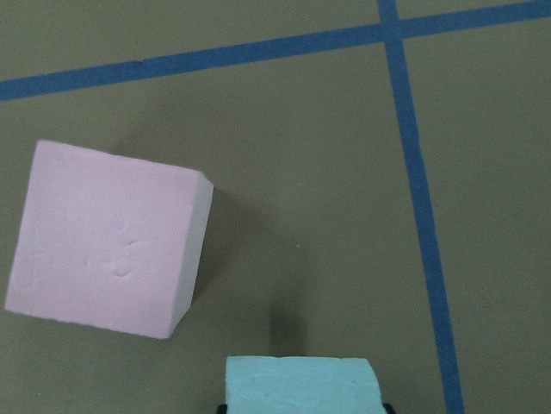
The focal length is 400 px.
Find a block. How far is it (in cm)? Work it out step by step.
Position in the image: (114, 224)
Opposite edges: (93, 325), (126, 158)
Size in the image = √((126 − 93)² + (325 − 158)²) = 170 px
Real size ≈ 6.2 cm
Depth = focal length × real size / size in the image = 400 × 6.2 / 170 = 14.6 cm
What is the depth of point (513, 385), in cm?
21.5
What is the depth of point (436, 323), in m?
0.212
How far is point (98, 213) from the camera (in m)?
0.145
